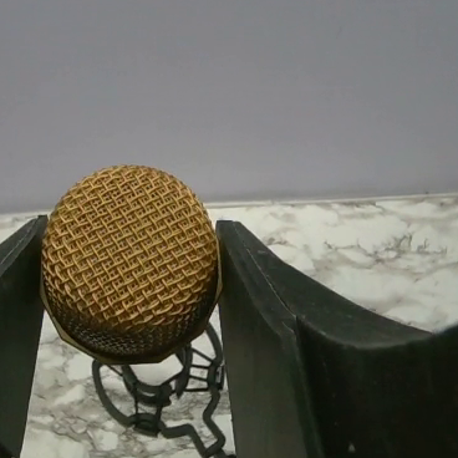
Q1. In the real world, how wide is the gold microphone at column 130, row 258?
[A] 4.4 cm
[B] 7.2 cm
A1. [A] 4.4 cm

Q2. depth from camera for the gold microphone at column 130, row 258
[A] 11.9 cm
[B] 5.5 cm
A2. [A] 11.9 cm

